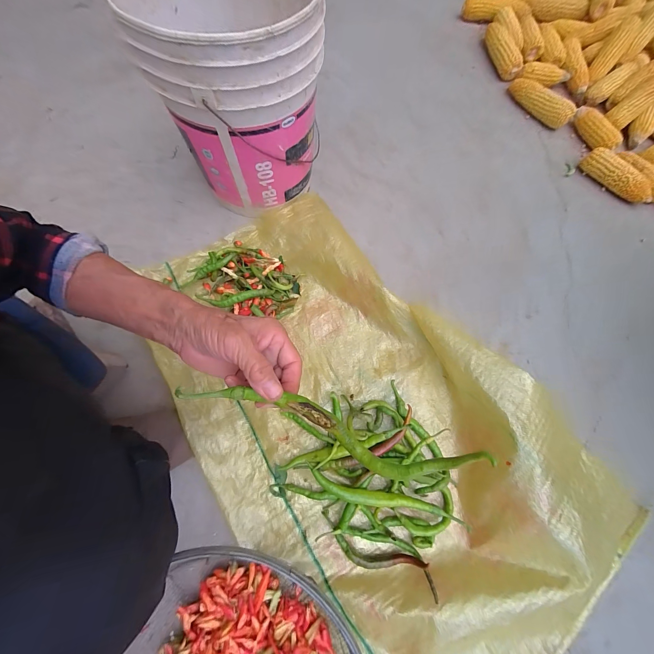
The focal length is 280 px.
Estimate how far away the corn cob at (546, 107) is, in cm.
78.9
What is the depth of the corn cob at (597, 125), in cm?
77.2
